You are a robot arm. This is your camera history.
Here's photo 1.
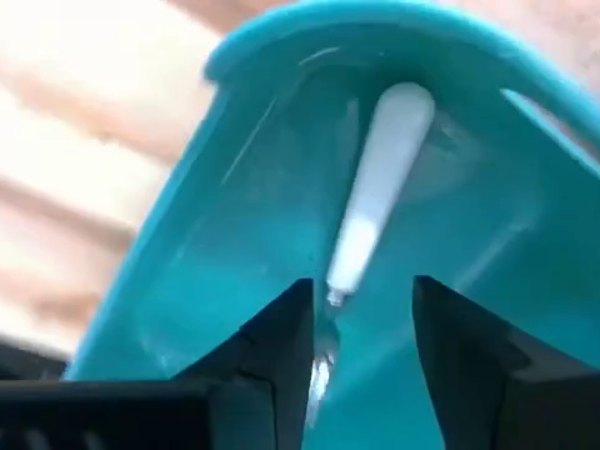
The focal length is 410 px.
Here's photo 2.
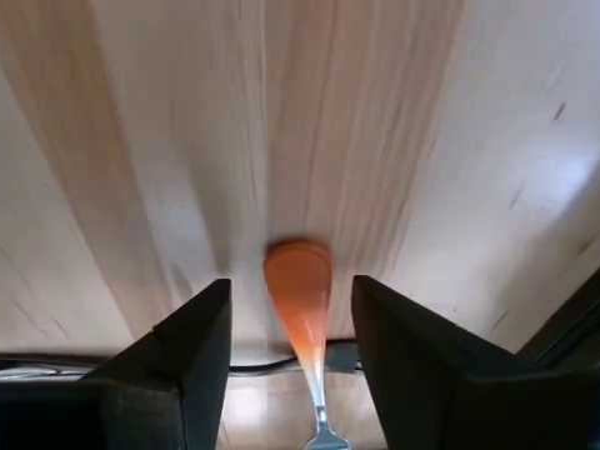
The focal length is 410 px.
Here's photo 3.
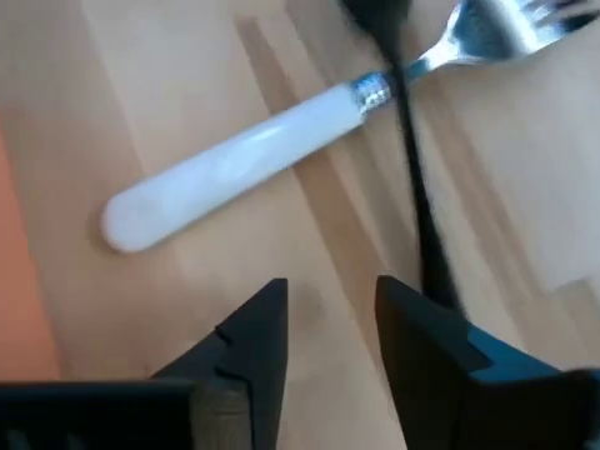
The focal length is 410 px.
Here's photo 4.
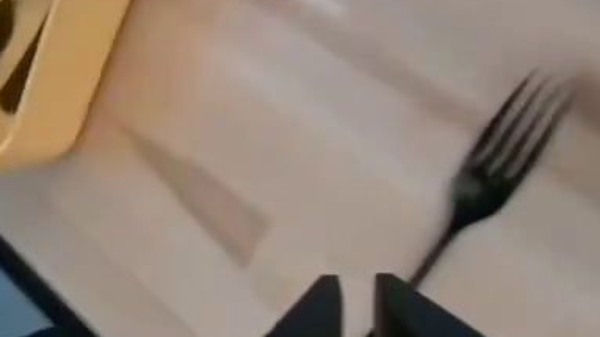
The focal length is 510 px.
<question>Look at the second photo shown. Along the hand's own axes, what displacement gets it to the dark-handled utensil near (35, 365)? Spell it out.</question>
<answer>left: nine centimetres, then down: four centimetres, then forward: two centimetres</answer>
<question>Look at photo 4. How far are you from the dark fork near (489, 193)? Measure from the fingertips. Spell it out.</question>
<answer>twelve centimetres</answer>
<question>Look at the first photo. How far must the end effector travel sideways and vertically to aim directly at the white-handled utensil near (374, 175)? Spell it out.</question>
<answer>right: one centimetre, then up: two centimetres</answer>
